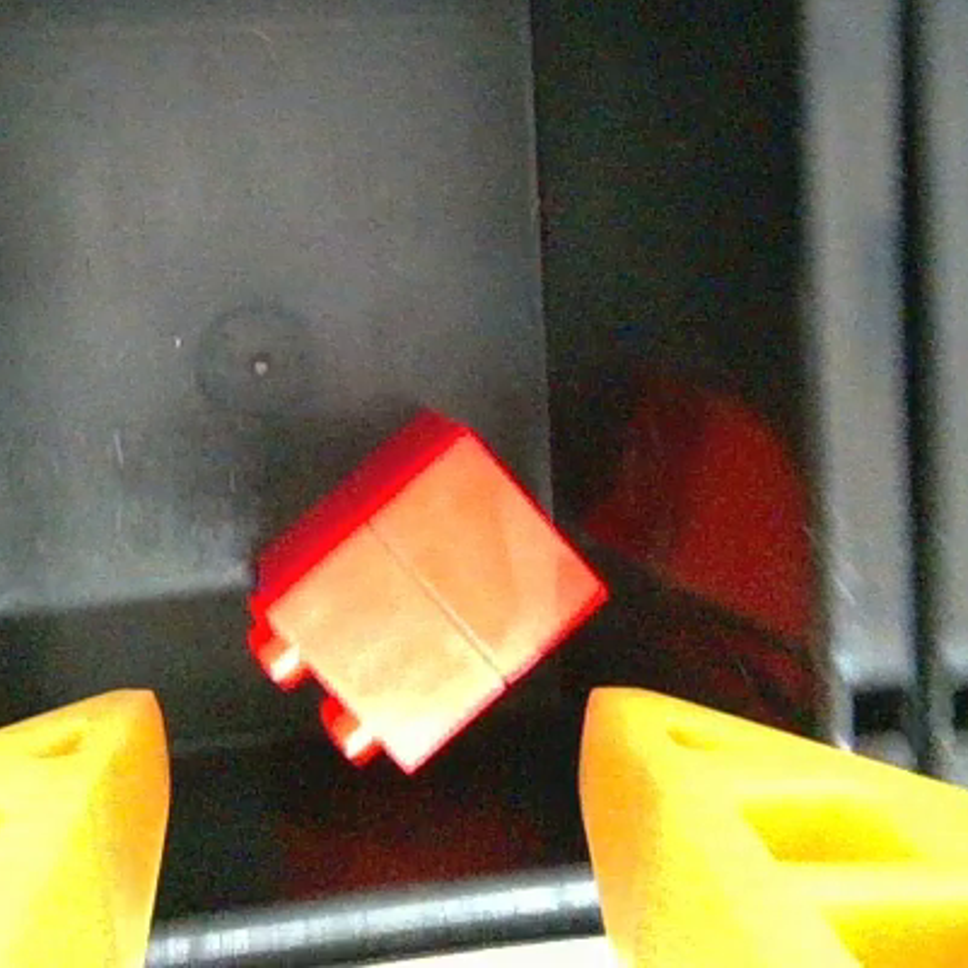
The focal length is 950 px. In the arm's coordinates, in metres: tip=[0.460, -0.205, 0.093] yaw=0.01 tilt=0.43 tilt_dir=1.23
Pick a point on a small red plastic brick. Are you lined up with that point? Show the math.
Small red plastic brick: pixel (418, 592)
Where the gripper would land: (331, 629)
Offset right in the image ≈ 0.012 m
Offset up in the image ≈ 0.005 m
Image right, in the arm's axes = (cos(yaw), sin(yaw)) = (cos(0.01), sin(0.01)) = (1.000, 0.010)
Image up, in the arm's axes = (-sin(yaw), cos(yaw)) = (-0.010, 1.000)
Move = offset right · image right + offset up · image up = 0.012 · (1.000, 0.010) + 0.005 · (-0.010, 1.000) = (0.012, 0.005) m
Target = tip + move = (0.460, -0.205) + (0.012, 0.005) = (0.472, -0.200) m
Length of the move = √(0.012² + 0.005²) = 0.013 m
Lined up (within 0.02 m)? 0.013 < 0.02, so yes
